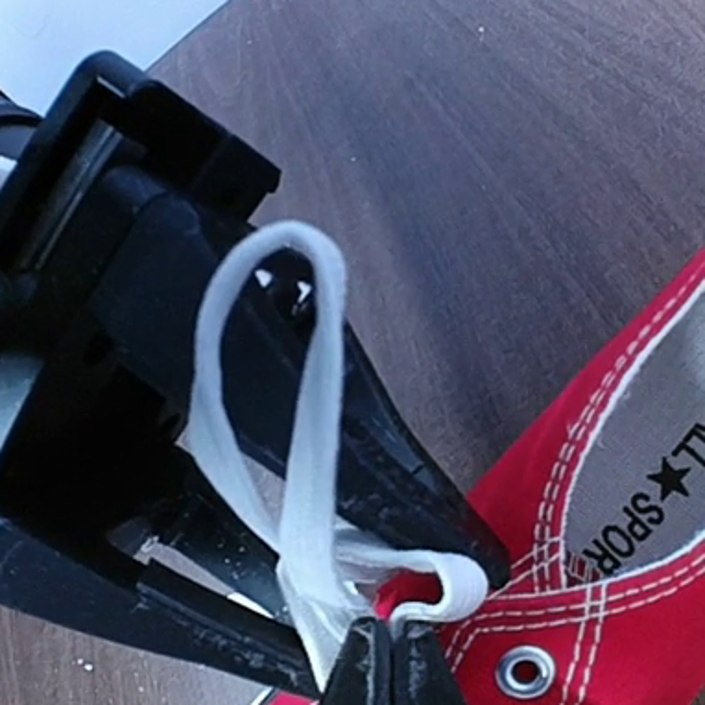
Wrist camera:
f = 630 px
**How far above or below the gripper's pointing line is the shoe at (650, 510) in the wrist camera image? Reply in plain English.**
Move 3 mm up.

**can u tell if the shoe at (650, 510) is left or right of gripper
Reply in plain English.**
Right, that's it.

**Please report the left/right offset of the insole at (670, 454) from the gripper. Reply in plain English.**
About 58 mm to the right.

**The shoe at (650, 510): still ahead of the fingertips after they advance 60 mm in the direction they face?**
No.

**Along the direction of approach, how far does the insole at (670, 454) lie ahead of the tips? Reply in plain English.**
33 mm.

